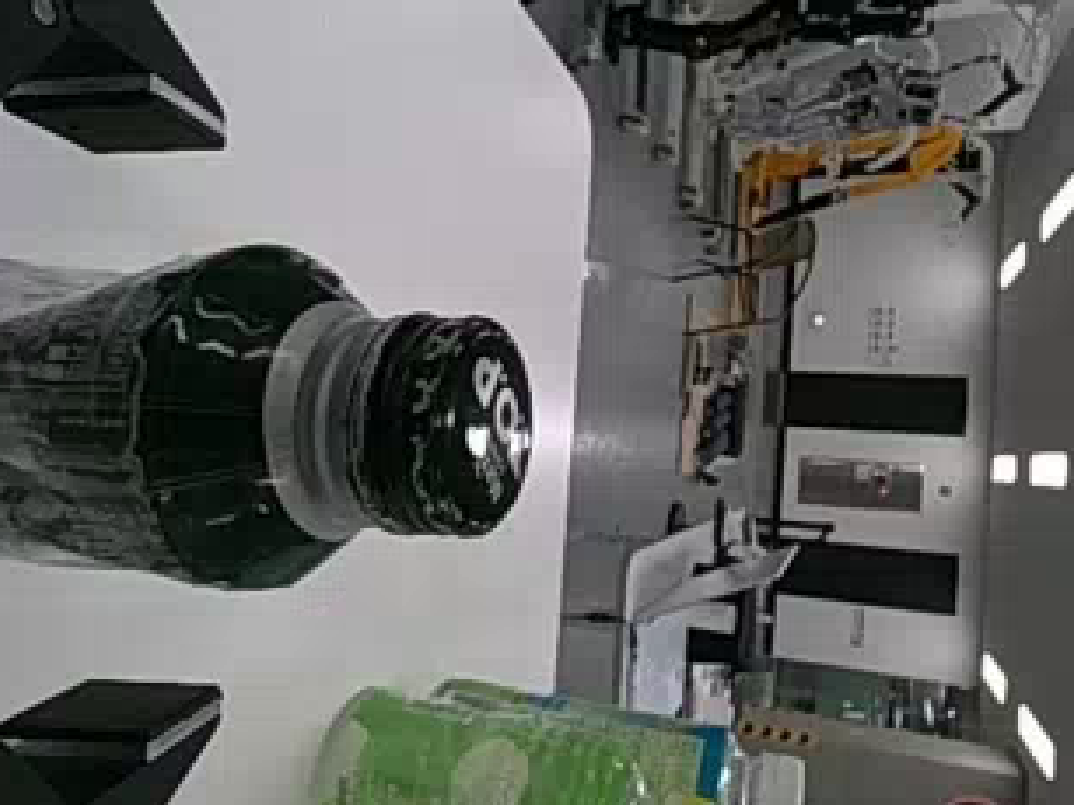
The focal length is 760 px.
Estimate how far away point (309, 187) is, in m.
0.274
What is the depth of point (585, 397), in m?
3.216
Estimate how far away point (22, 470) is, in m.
0.121
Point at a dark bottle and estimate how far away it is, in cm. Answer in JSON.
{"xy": [211, 421], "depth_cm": 11.5}
